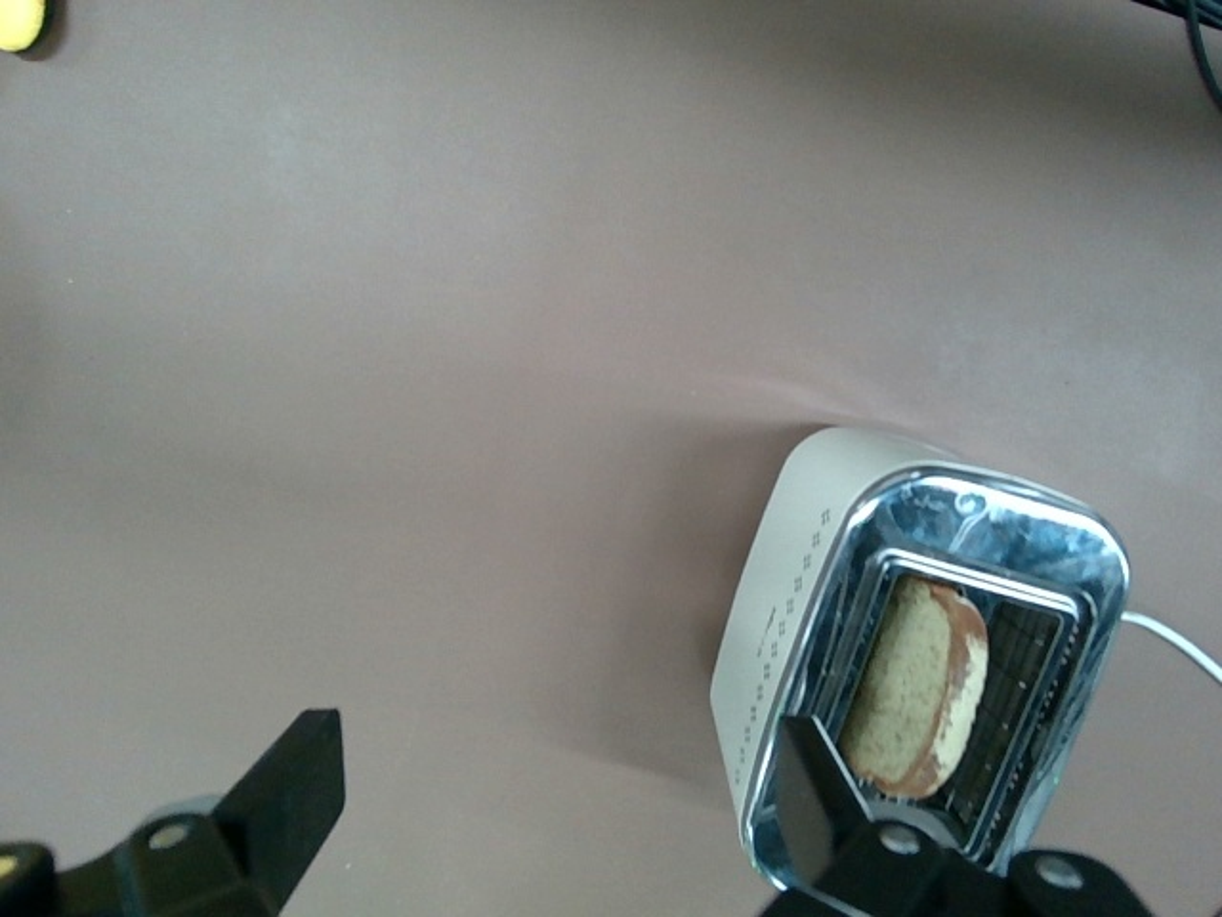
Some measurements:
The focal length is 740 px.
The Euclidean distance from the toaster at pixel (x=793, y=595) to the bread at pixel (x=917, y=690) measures 3.1 in.
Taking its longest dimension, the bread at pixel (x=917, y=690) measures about 4.0 in.
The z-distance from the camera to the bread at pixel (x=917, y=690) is 13.8 in.
